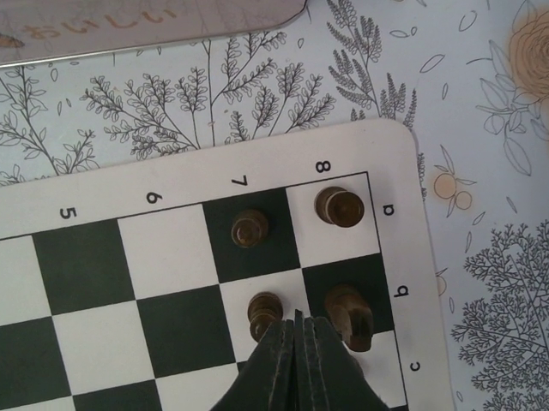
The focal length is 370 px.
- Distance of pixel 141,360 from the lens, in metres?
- Approx. 0.167 m.
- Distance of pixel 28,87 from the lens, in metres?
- Approx. 0.161 m.
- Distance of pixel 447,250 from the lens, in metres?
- Approx. 0.165 m.
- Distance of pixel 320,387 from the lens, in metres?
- Approx. 0.061 m.
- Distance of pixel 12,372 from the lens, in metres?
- Approx. 0.167 m.
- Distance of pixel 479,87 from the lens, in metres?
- Approx. 0.161 m.
